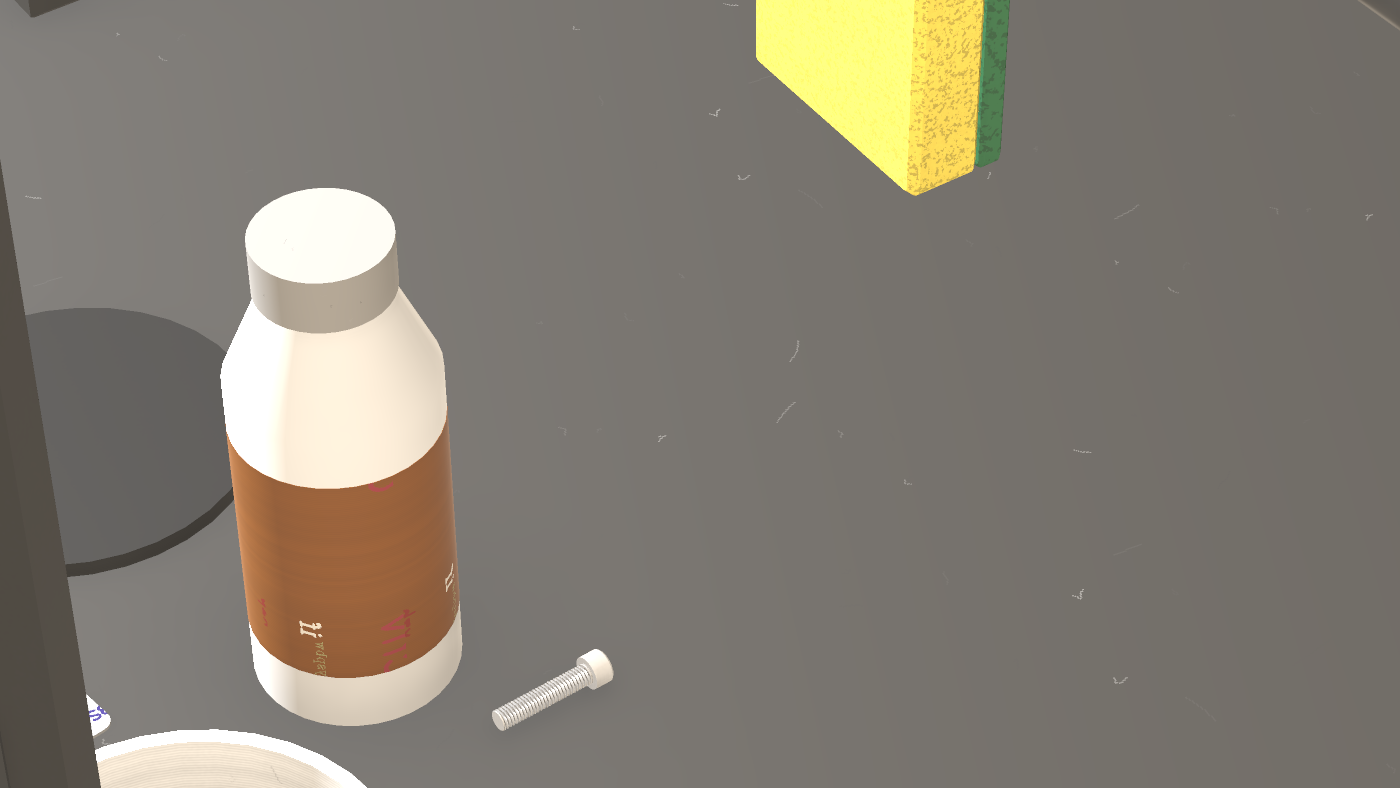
Which one's nearer, point column 2, row 518 or the bottle near column 341, row 467?
Answer: point column 2, row 518
What is the depth value of the bolt near column 556, row 689 (inches)?
Answer: 32.5
Quick one: depth of point column 325, row 517 (inches)?
Answer: 30.9
